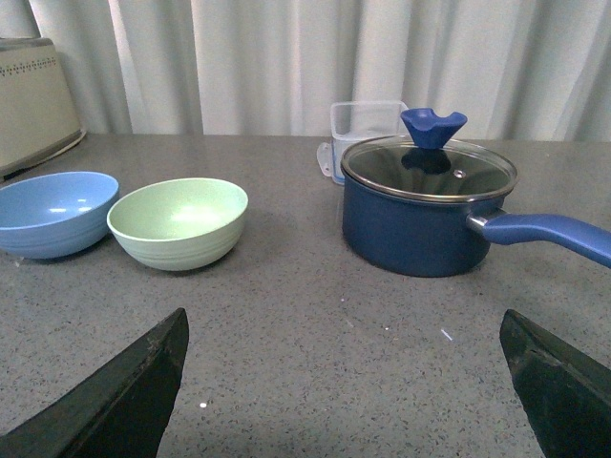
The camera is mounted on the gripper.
Operator: Along the approach axis, how far is the long handle near column 501, row 228 ahead of the jaws (cm)? Just the number.
Robot: 18
Operator: how much left or right till im lined up with the long handle near column 501, row 228
I need it in cm. Just the number. Count left as positive.
Robot: -14
